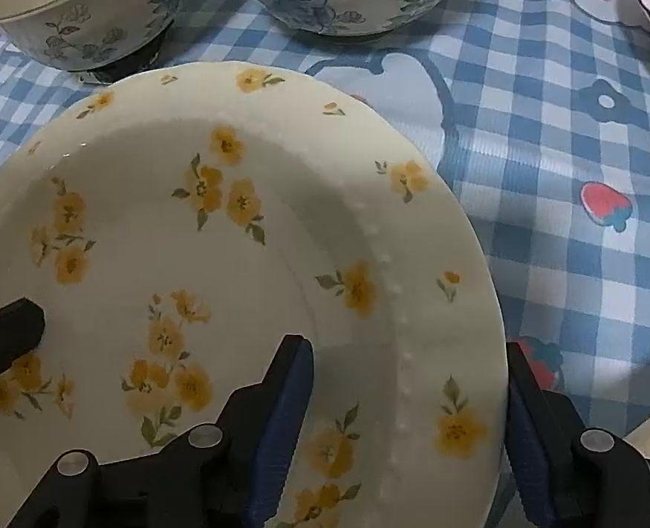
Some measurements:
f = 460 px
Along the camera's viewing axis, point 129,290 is 14.9 centimeters out.
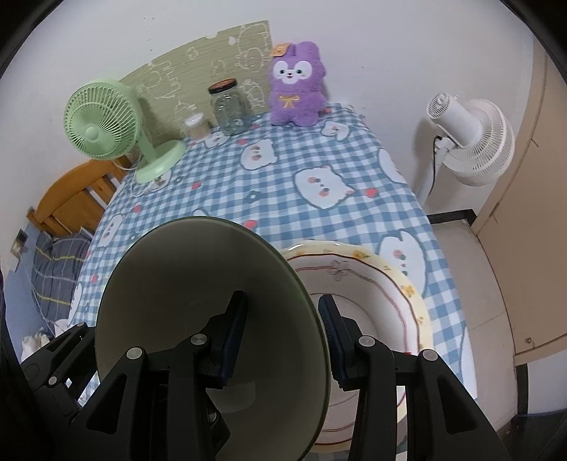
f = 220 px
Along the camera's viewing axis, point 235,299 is 10.6 centimeters out.
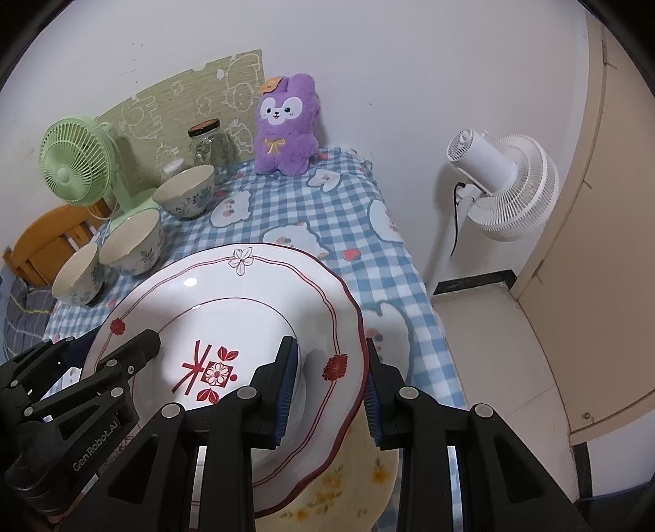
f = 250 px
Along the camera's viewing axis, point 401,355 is 22.3 centimeters out.
